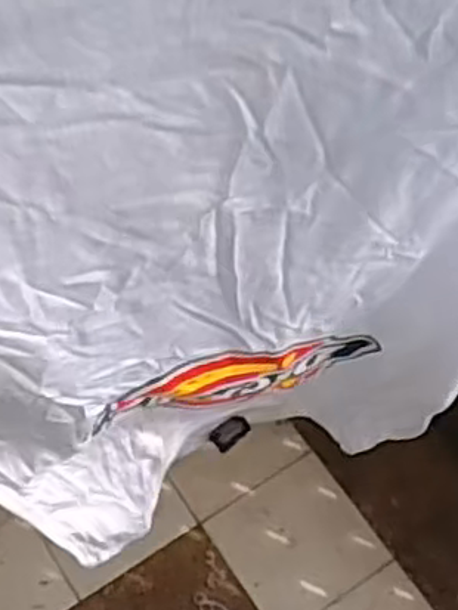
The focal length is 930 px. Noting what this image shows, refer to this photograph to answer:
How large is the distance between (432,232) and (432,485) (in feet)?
2.902

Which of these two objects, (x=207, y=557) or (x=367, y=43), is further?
(x=207, y=557)

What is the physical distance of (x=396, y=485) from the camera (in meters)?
1.354

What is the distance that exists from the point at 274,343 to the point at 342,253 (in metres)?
0.109

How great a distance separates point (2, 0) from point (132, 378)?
30.8cm

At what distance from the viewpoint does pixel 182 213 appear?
48.3cm

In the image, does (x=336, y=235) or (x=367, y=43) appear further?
(x=336, y=235)

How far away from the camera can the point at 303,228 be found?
509mm

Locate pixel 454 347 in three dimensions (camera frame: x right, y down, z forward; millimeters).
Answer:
(154, 29, 632)

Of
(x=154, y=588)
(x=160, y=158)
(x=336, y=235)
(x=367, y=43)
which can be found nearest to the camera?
(x=367, y=43)

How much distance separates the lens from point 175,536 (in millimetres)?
1320

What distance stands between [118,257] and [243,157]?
92mm

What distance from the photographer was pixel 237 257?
524 mm

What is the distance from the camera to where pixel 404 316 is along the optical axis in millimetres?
630

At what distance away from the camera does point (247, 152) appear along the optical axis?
455mm

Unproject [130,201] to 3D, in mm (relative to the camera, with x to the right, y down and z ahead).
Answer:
(-48, -50, 468)

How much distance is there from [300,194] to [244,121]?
0.202 ft

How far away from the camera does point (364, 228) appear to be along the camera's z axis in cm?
50.7

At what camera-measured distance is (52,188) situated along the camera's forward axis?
1.478 ft

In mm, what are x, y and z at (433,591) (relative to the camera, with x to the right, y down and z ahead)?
(284, 397, 1253)

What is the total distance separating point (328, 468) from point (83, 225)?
954 mm

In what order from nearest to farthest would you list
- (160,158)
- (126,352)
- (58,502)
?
(160,158)
(126,352)
(58,502)

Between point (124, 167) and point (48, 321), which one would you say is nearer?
point (124, 167)
